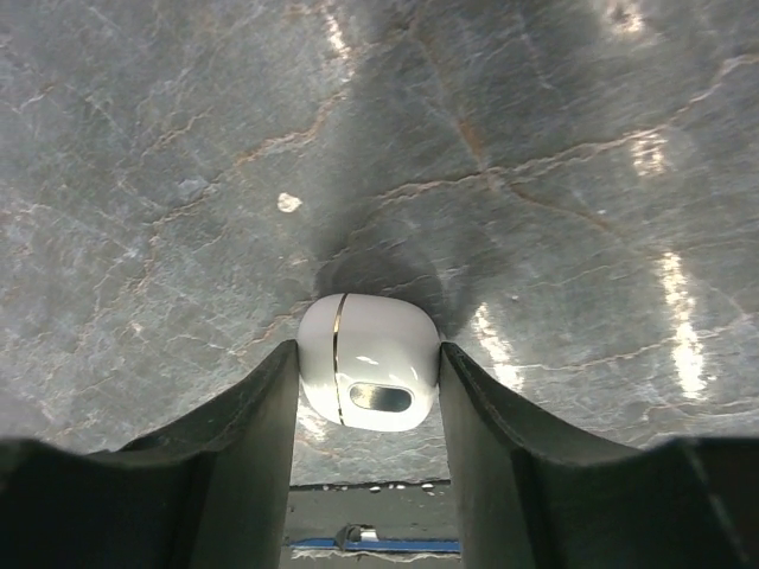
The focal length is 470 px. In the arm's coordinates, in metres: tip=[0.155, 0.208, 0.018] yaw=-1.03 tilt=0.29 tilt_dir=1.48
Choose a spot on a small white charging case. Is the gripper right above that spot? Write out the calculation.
Small white charging case: pixel (368, 349)
Where the gripper would land: (371, 350)
Error right in the image: about 0.002 m
Error up in the image: about 0.011 m
Image right, in the arm's axes = (cos(yaw), sin(yaw)) = (cos(-1.03), sin(-1.03)) = (0.515, -0.857)
Image up, in the arm's axes = (-sin(yaw), cos(yaw)) = (0.857, 0.515)
Move = error right * image right + error up * image up = 0.002 * (0.515, -0.857) + 0.011 * (0.857, 0.515) = (0.010, 0.004) m
Target = tip + move = (0.155, 0.208) + (0.010, 0.004) = (0.165, 0.212) m
Distance to move = sqrt(0.010^2 + 0.004^2) = 0.011 m
Lined up (within 0.02 m)? 0.011 < 0.02, so yes
